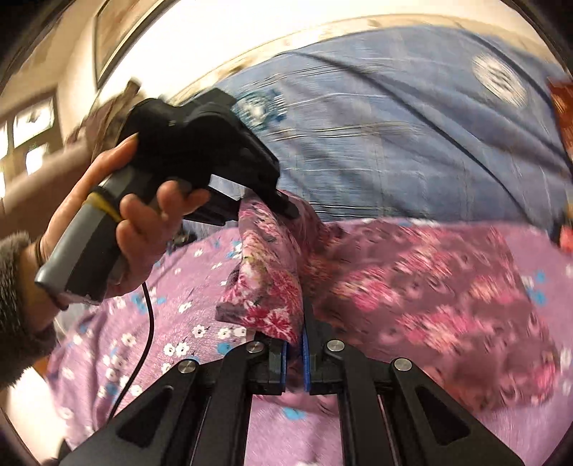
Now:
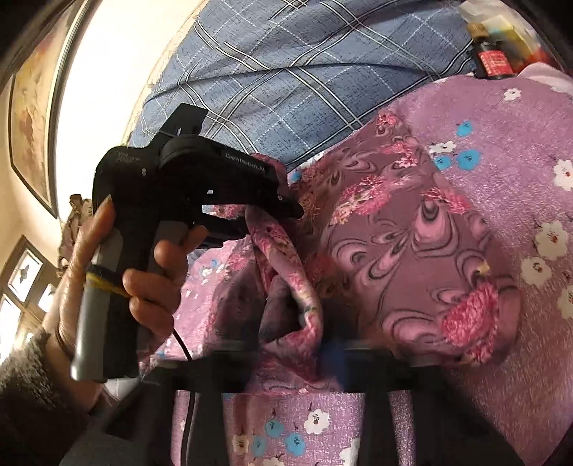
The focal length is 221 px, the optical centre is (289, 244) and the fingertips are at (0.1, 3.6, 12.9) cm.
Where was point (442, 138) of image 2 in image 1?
[527, 274]
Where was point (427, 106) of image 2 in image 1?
[520, 242]
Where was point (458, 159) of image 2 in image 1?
[535, 295]
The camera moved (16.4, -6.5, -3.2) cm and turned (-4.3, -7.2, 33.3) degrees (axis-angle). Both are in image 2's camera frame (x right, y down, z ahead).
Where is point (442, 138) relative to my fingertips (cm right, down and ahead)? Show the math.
Same point in image 1: (527, 274)
Lens distortion: too large to triangulate
Estimated depth ≈ 14.6 cm
Right of the camera ≈ 13.7 cm
Down from the camera ≈ -9.5 cm
From the fingertips = (right, down, depth) - fingertips = (13.7, -9.5, 14.6) - (0.1, 3.6, 12.9) = (13.6, -13.1, 1.7) cm
Between the fingers? no
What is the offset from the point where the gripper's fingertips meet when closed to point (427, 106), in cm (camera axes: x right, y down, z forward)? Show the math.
Same point in image 1: (520, 242)
Lens distortion: too large to triangulate
Estimated depth ≈ 17.6 cm
Right of the camera ≈ 15.5 cm
Down from the camera ≈ -15.5 cm
From the fingertips = (right, down, depth) - fingertips = (15.5, -15.5, 17.6) - (0.1, 3.6, 12.9) = (15.4, -19.1, 4.7) cm
Between the fingers? no
